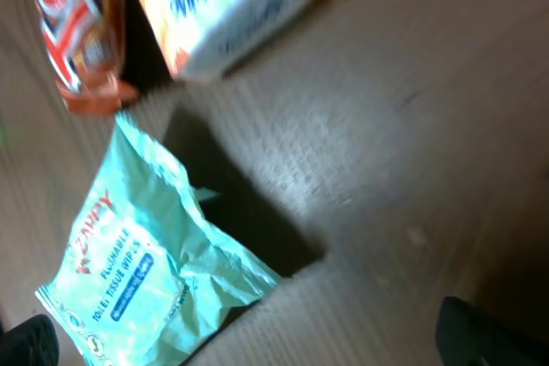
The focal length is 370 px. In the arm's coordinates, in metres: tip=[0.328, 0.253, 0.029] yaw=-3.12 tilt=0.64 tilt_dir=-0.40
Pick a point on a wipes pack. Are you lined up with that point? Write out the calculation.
Wipes pack: pixel (153, 279)
Spot straight below the gripper: (307, 286)
Error right in the image ≈ -0.051 m
Error up in the image ≈ -0.002 m
Image right, in the arm's axes = (cos(yaw), sin(yaw)) = (cos(-3.12), sin(-3.12)) = (-1.000, -0.022)
Image up, in the arm's axes = (-sin(yaw), cos(yaw)) = (0.022, -1.000)
Move = error right * image right + error up * image up = -0.051 * (-1.000, -0.022) + (-0.002) * (0.022, -1.000) = (0.051, 0.003) m
New position = tip + move = (0.328, 0.253) + (0.051, 0.003) = (0.379, 0.256) m
Distance to move = sqrt(0.051^2 + 0.003^2) = 0.051 m
Lined up (within 0.02 m)? 0.051 >= 0.02, so no
